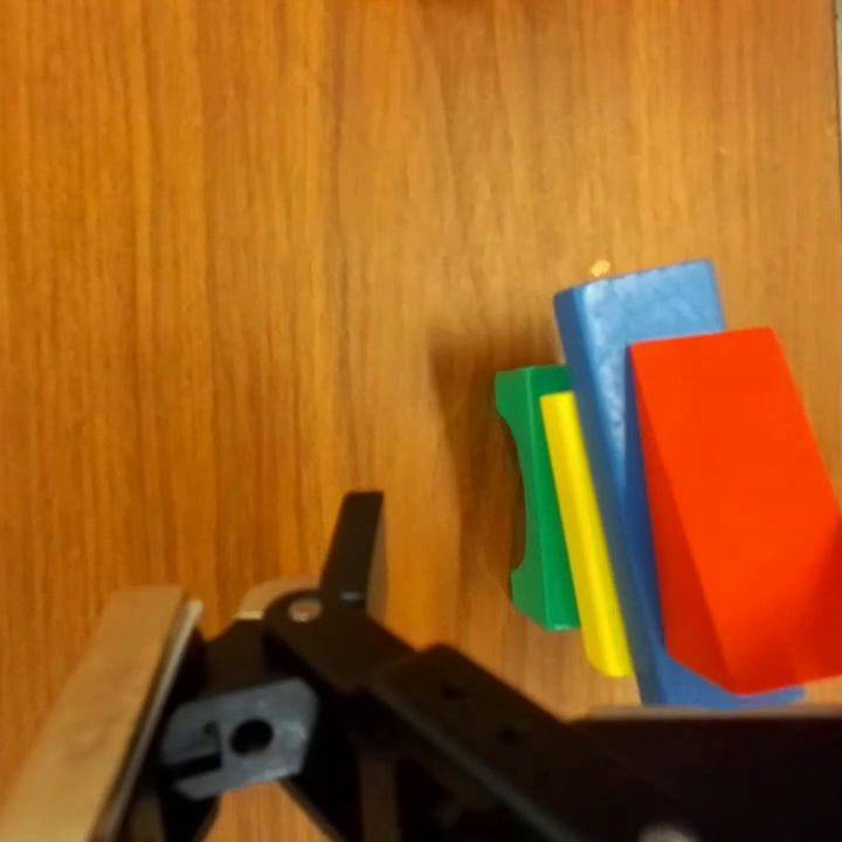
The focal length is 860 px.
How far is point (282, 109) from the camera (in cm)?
21.3
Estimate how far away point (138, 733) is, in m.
0.090
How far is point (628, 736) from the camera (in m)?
0.091
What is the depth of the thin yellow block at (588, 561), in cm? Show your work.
True size ≈ 6.3 cm
Endpoints: (552, 393), (613, 677)
Size in pixels = √((613 − 552)² + (677 − 393)²) = 290 px
Depth = focal length × true size / size in pixels = 860 × 6.3 / 290 = 18.7 cm
